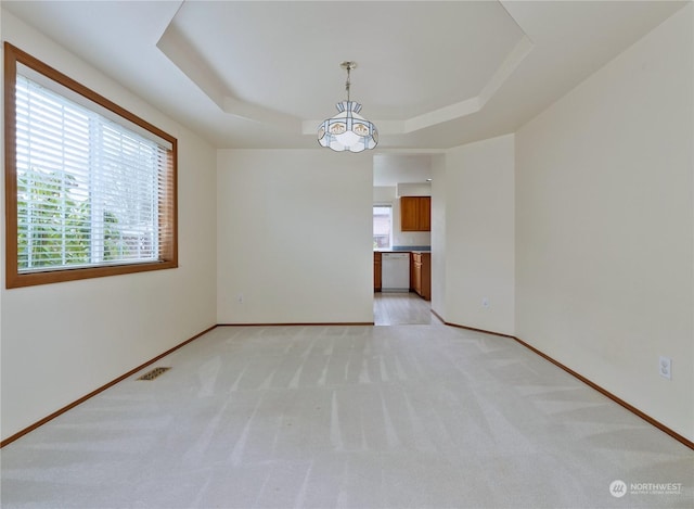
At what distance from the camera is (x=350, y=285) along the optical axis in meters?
4.31

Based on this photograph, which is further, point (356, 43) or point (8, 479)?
point (356, 43)

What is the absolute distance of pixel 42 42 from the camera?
1925mm

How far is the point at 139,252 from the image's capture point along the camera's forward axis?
2.92 m

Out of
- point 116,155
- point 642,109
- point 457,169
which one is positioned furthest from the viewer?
point 457,169

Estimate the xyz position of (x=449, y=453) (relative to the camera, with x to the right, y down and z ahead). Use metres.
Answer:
(0.51, 0.99, 1.63)

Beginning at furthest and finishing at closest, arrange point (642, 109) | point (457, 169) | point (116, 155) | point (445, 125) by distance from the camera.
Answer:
point (457, 169) → point (445, 125) → point (116, 155) → point (642, 109)

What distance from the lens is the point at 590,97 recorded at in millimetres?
2428

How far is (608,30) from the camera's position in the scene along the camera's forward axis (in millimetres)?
1871

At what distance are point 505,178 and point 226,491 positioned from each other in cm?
381

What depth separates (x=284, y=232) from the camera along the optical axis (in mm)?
4301

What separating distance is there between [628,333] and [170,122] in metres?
4.17

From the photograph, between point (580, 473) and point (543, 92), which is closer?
point (580, 473)

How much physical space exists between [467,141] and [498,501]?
3.64 meters

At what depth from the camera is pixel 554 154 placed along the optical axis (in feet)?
9.58

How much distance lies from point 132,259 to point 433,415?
268 cm

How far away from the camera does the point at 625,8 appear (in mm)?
1690

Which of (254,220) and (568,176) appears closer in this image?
(568,176)

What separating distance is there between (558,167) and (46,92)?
12.5 ft

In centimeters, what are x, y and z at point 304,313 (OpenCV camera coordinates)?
(-56, 77, 430)

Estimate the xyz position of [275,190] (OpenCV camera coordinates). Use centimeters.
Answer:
(-93, -84, 429)

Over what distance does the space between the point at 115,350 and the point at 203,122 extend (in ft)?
7.42

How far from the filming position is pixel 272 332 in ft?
12.9
